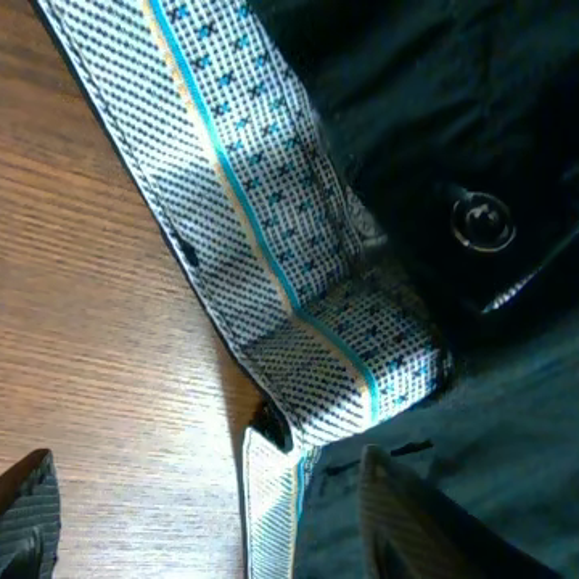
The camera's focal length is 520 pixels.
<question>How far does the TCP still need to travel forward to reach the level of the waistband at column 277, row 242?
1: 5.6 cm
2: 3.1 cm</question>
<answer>1: 5.6 cm</answer>
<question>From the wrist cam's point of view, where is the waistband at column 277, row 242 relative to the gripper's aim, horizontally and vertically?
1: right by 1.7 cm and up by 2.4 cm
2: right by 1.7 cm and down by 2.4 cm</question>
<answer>1: right by 1.7 cm and up by 2.4 cm</answer>
